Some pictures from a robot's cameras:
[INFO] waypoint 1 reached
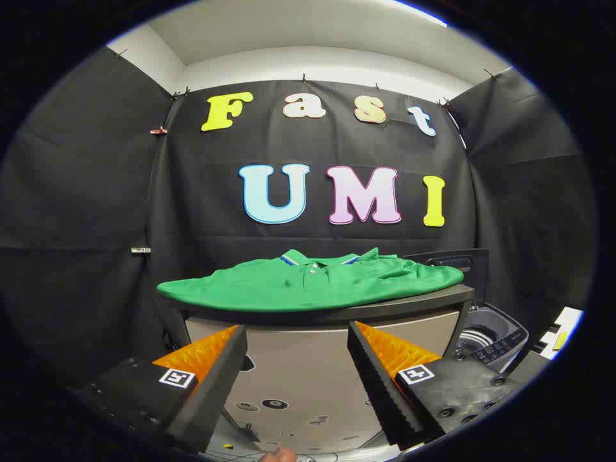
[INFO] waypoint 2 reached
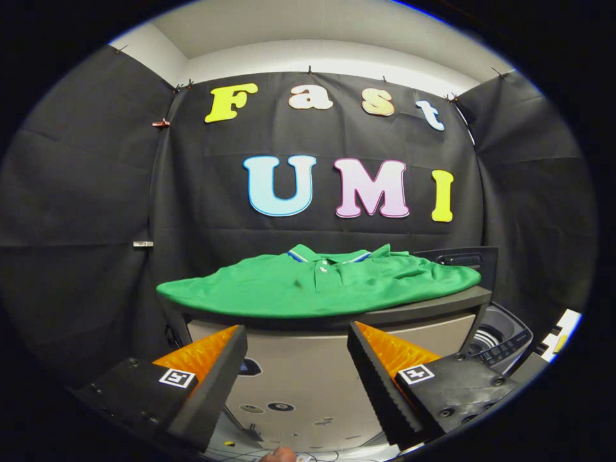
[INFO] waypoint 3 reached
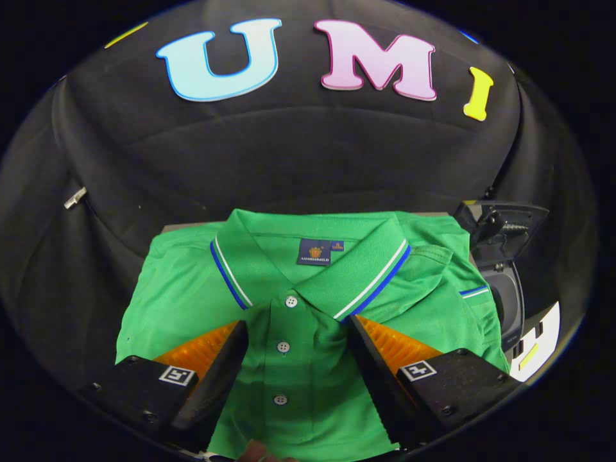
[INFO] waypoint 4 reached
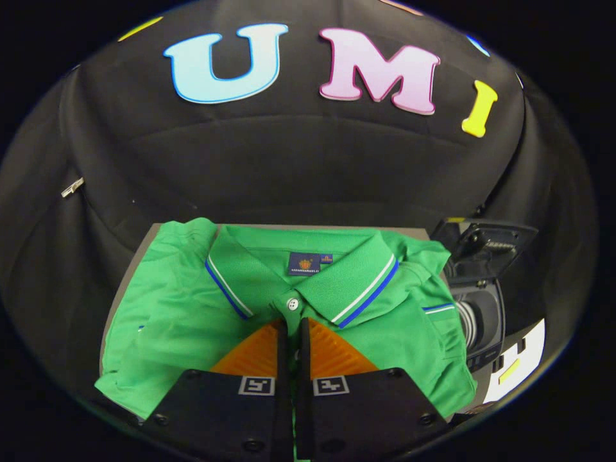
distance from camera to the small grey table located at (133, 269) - 7 in
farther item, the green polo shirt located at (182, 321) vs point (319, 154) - point (319, 154)
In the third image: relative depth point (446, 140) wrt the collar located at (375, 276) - 17 in
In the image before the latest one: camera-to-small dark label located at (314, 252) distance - 7 in
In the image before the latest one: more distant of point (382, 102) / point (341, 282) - point (382, 102)
